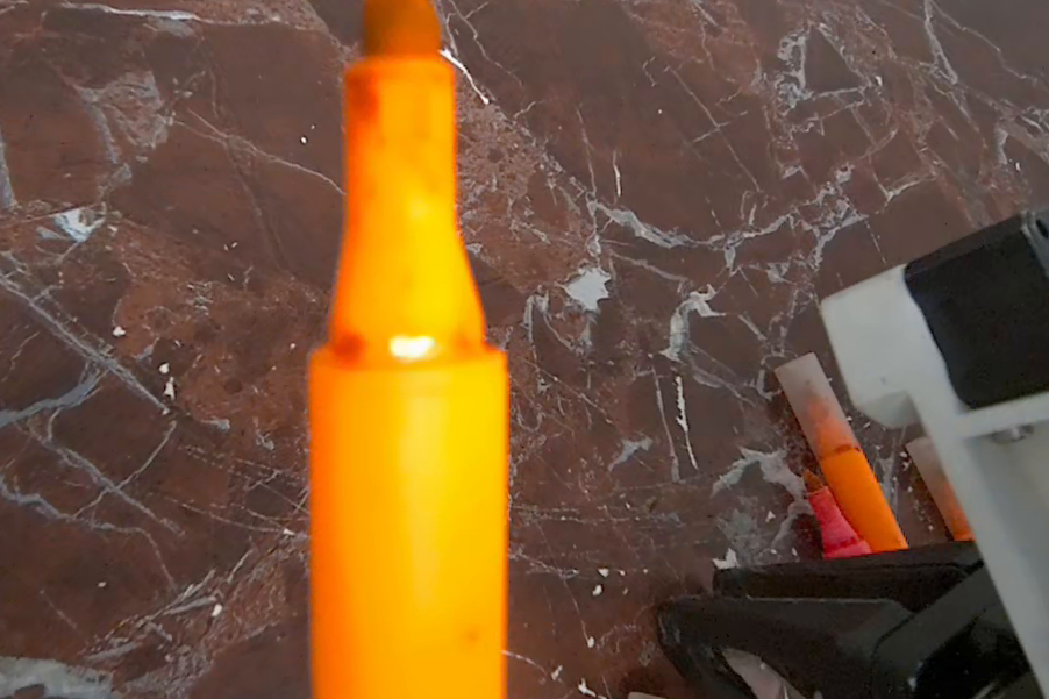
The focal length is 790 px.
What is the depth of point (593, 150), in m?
0.316
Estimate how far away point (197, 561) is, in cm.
20.3
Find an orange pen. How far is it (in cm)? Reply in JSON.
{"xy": [409, 376], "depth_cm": 5.3}
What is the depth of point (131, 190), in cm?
23.5
